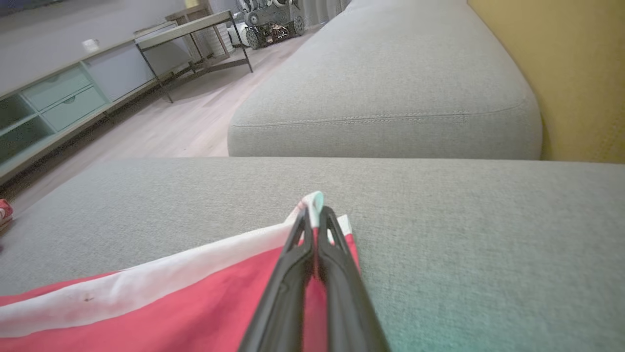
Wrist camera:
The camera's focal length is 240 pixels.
Estimate, in the real 3D scene, the distance from the wooden floor at pixel (171, 121) to the cloth at pixel (161, 307).
A) 3810 mm
B) 5516 mm
C) 2632 mm
D) 1818 mm
D
Can you tell how far the wooden floor at pixel (171, 121) is from the camera?
A) 1625 mm
B) 6278 mm
C) 3194 mm
A
Which is the closer of the two, the surface at (547, 94) or the cloth at pixel (161, 307)?
A) the surface at (547, 94)
B) the cloth at pixel (161, 307)
B
What's the extra depth of the surface at (425, 192) beyond the surface at (568, 292)?
A) 165 mm
B) 75 mm
B
Guess how far the surface at (258, 153) is from the lens.
A) 716 mm
B) 466 mm
B
